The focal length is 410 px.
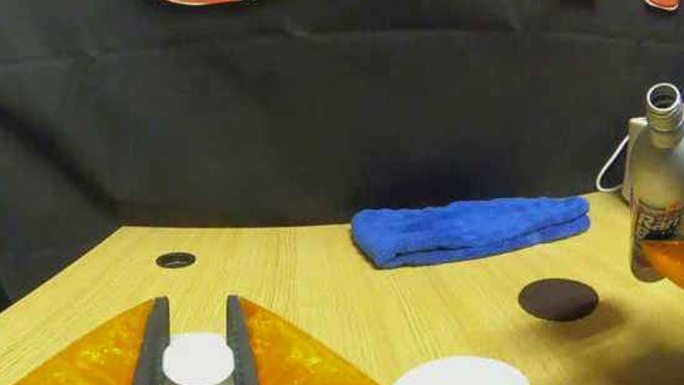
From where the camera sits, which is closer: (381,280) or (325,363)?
(325,363)

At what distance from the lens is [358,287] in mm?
476

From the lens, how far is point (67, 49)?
483mm

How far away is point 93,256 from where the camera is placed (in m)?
0.504

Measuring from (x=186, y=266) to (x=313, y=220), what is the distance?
0.751 ft

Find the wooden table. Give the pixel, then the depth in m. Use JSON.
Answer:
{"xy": [340, 290], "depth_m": 0.468}

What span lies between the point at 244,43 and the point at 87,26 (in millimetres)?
263

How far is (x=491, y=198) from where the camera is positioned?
66.2cm

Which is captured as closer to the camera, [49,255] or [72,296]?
[72,296]

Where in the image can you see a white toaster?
(635,127)

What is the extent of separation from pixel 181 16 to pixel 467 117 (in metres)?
0.473

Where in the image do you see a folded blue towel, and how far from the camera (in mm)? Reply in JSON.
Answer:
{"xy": [471, 230], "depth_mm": 555}

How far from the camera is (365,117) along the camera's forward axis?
59.3cm

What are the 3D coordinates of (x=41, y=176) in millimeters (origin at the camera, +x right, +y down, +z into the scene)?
(-494, -16, 533)

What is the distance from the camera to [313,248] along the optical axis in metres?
0.596

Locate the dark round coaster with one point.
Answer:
[558,299]

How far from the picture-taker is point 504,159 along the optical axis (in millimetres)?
642

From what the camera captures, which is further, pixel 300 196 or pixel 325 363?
pixel 300 196

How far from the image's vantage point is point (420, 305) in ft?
1.395

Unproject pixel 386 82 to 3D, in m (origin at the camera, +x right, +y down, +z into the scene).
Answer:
(0.072, -0.177, 0.574)

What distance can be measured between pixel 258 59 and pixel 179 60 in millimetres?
121
